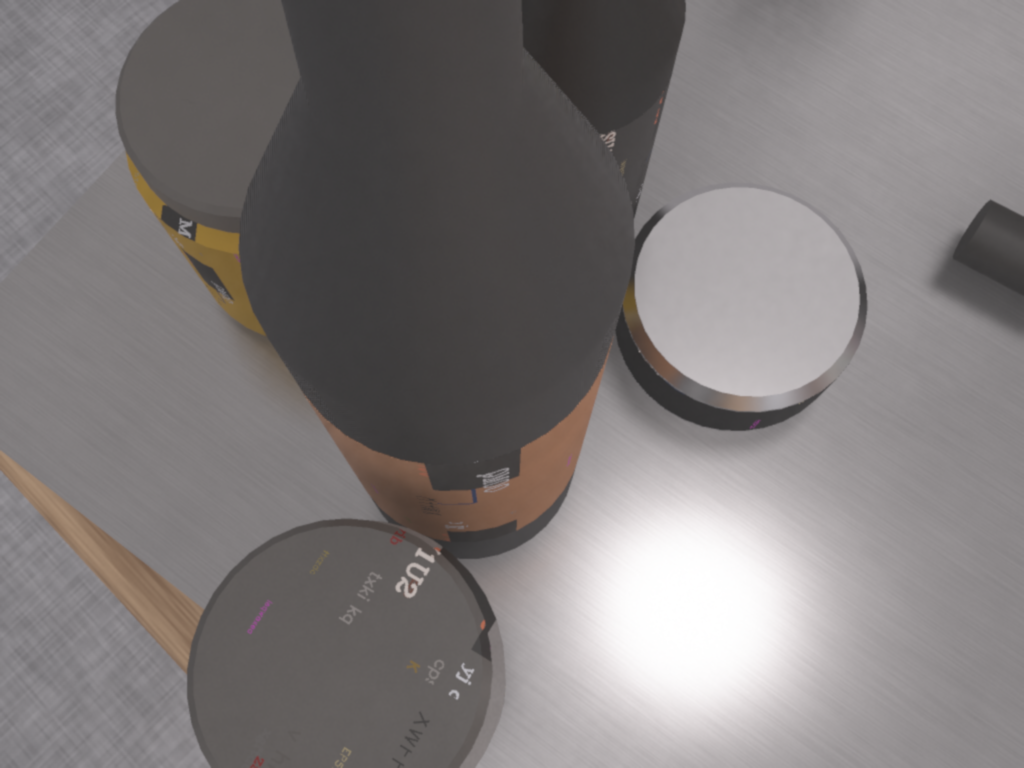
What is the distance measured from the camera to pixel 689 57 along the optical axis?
1.411 feet

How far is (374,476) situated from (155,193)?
4.51 inches

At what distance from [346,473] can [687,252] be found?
14.3 cm

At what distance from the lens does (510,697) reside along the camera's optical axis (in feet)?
1.171

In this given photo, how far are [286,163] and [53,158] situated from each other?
110.1 cm

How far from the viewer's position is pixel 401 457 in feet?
0.737

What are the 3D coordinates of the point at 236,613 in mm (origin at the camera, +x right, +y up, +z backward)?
(-59, -50, -229)

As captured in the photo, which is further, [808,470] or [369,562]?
[808,470]

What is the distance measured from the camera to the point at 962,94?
0.426 metres

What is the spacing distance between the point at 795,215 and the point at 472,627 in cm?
21.1

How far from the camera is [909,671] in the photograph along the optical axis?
36.0 cm

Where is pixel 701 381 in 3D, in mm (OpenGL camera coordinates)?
(63, 1, -353)

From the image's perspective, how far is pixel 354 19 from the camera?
4.66 inches

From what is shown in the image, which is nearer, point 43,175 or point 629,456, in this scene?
point 629,456

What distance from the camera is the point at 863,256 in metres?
0.405

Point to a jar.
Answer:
(346,655)

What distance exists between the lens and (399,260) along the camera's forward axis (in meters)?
0.162
